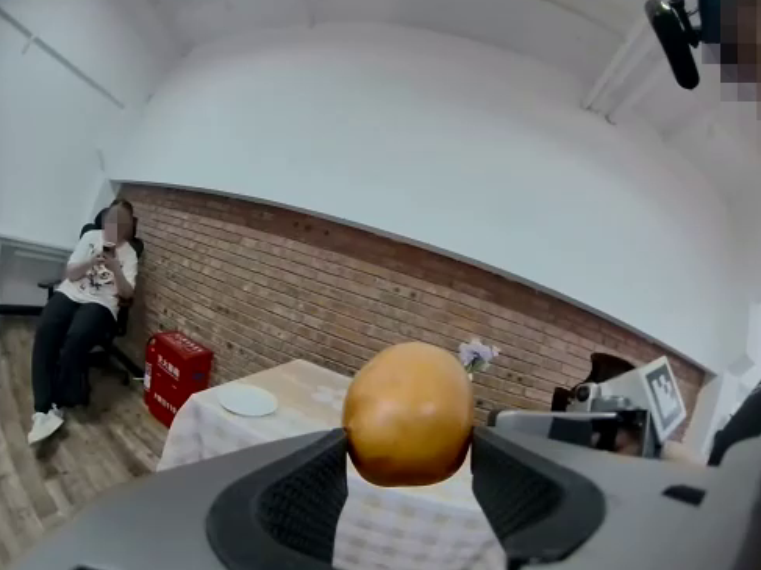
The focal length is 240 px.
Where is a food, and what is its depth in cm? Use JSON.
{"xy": [408, 413], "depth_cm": 10.6}
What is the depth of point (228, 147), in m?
1.065
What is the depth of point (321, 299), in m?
1.173
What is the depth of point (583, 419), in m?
0.146
